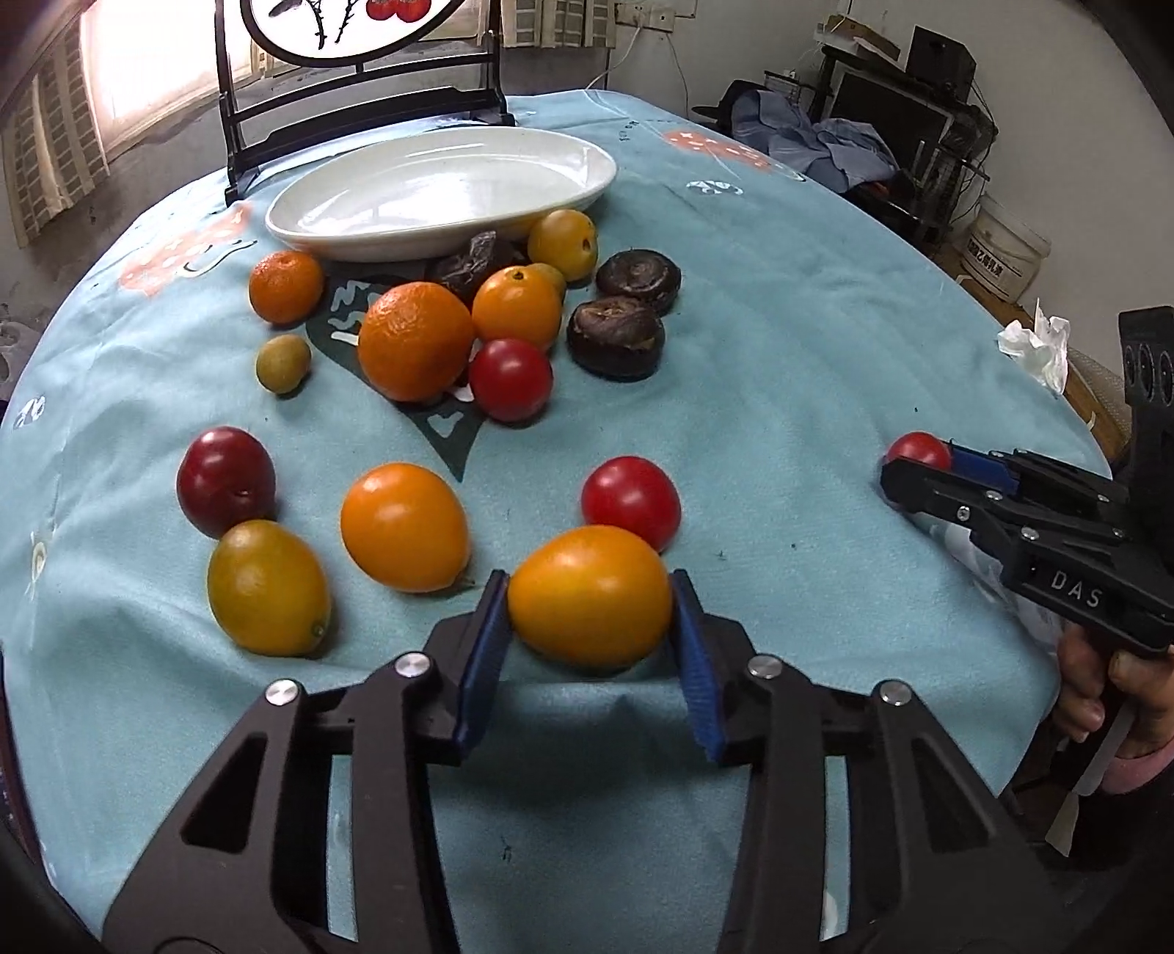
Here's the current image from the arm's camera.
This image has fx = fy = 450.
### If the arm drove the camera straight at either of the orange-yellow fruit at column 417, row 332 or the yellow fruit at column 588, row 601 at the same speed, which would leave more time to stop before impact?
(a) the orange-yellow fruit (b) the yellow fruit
(a)

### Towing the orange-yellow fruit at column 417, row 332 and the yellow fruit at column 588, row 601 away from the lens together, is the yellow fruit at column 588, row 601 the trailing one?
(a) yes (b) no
(a)

